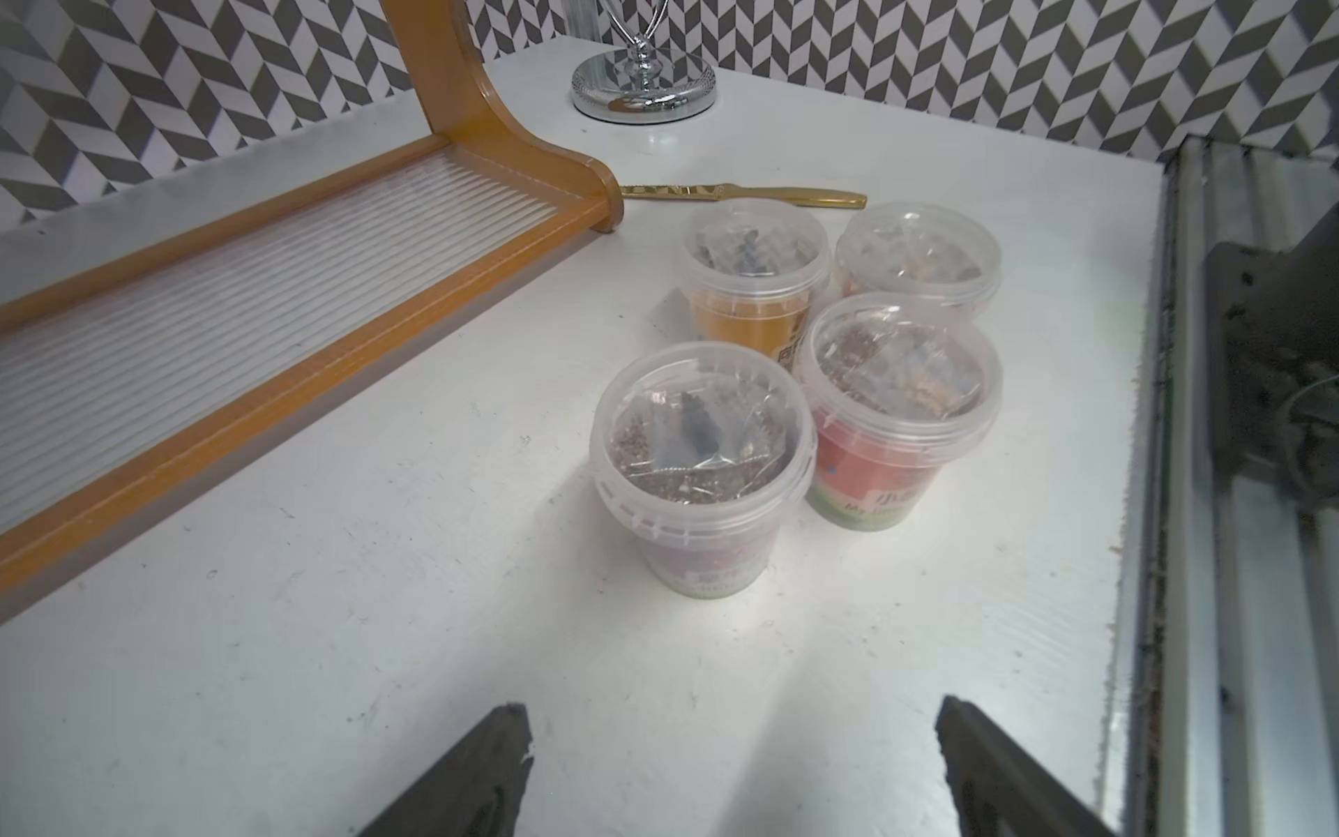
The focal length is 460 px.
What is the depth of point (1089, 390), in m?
0.24
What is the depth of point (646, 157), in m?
0.40
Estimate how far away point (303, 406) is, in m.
0.22
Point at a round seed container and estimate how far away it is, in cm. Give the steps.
Position in the image: (755, 259)
Opposite edges: (678, 248), (814, 295)
Span in pixels = √((814 - 678)² + (295 - 248)²) = 144 px
Real span ≈ 6.2 cm
Distance = focal length × real span / span in pixels = 460 × 6.2 / 144 = 19.8 cm
